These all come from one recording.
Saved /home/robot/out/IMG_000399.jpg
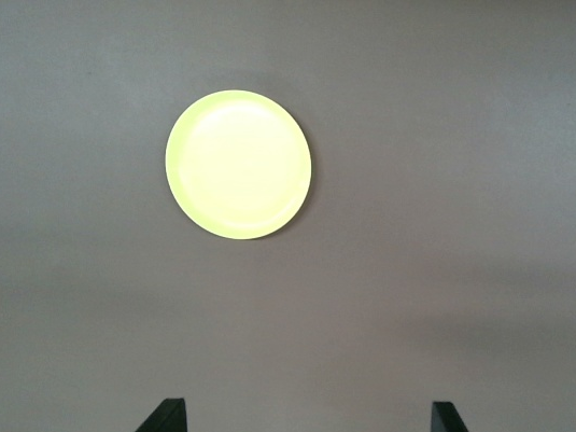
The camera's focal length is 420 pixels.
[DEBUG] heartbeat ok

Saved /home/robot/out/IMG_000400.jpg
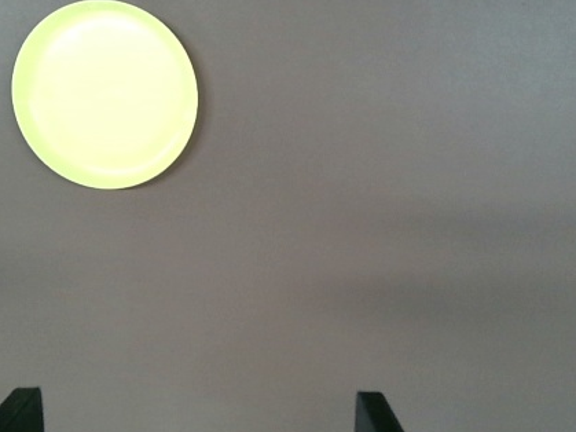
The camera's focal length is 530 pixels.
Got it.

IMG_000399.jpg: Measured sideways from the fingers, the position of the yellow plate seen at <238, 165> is 0.118 m to the left.
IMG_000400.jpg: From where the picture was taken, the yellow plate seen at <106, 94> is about 0.540 m away.
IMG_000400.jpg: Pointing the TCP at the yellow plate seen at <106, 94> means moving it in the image up.
